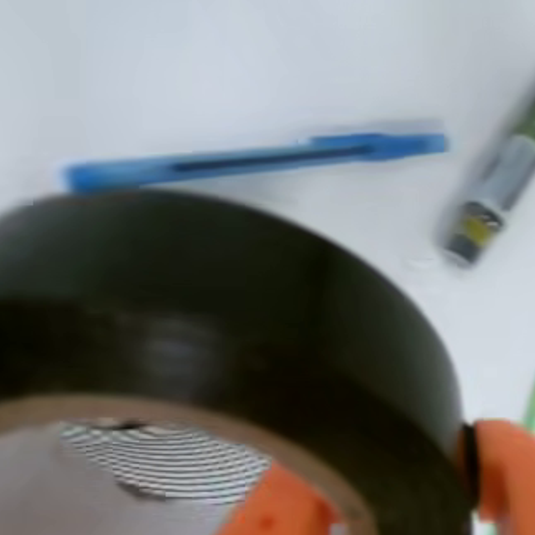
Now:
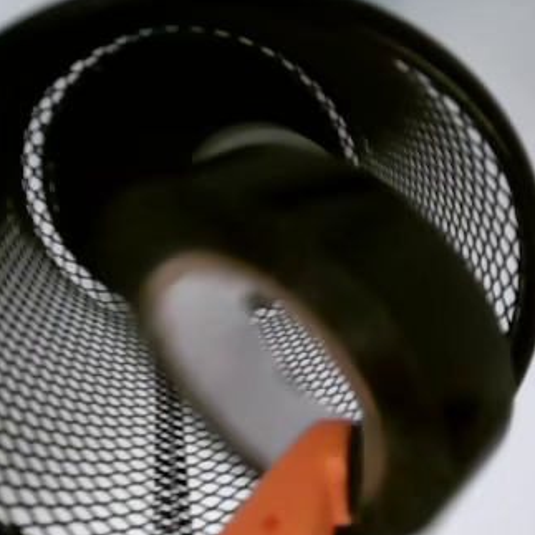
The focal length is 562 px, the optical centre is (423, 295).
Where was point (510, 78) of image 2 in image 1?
[376, 239]
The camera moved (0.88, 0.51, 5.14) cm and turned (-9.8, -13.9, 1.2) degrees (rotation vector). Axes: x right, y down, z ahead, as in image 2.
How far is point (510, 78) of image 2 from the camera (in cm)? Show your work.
In image 1: (376, 239)
Lens distortion: small
Corrected for the turn = (376, 239) rotated by (9.8, 13.9, -1.2) degrees = (512, 137)
Disparity in y = 137 - 78 = 59 px
Pixels from centre = 137 - 295 = -158 px
Depth = (focal length × move down - pixels from centre × move ahead) / disparity = (562 × 0.51 - (-158) × 5.14) / 59 = (286.62 - (-812.12)) / 59 = 1098.74 / 59 = 18.6 cm
